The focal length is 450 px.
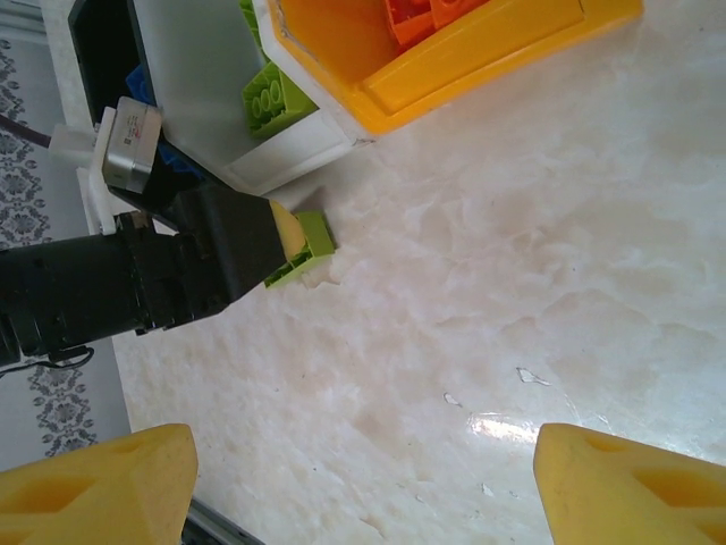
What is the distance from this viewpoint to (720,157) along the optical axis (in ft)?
0.51

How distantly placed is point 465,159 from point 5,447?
0.77 meters

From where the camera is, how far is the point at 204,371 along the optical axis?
47.8 centimetres

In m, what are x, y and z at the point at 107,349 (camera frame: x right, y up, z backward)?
(-0.425, -0.119, -0.735)

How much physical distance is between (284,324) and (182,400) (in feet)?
0.84

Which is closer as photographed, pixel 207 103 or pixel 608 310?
pixel 608 310

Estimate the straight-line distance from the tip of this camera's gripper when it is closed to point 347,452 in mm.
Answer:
257

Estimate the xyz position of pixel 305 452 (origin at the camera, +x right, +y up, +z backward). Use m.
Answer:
(-0.048, -0.146, -0.372)

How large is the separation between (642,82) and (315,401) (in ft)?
0.94

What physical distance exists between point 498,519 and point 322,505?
0.17 meters

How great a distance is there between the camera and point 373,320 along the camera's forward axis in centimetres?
28.9

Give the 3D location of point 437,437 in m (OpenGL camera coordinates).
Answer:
(0.045, -0.097, -0.270)

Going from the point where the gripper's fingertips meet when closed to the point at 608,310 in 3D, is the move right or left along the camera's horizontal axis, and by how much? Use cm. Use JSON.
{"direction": "right", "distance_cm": 10.5}

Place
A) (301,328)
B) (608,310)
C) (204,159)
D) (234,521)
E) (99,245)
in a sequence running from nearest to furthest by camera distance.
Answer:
(608,310) → (99,245) → (204,159) → (301,328) → (234,521)

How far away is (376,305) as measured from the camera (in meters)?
0.29

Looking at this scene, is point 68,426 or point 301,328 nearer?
point 301,328

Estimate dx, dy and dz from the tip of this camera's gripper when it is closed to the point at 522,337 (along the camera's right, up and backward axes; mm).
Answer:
(78, 5, -128)

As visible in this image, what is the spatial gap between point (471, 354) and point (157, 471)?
0.19m

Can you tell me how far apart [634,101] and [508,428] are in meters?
0.16

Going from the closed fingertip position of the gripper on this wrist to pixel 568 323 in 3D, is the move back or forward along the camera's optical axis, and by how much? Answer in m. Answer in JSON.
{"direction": "forward", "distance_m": 0.110}

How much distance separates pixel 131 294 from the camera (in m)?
0.22

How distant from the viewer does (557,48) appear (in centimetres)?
15.9

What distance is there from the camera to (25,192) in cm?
67.1

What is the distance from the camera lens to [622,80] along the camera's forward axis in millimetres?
173

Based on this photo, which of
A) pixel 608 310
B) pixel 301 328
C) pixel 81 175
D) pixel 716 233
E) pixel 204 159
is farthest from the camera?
pixel 81 175

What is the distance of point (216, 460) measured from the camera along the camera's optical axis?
497mm

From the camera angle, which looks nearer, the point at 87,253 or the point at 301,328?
the point at 87,253
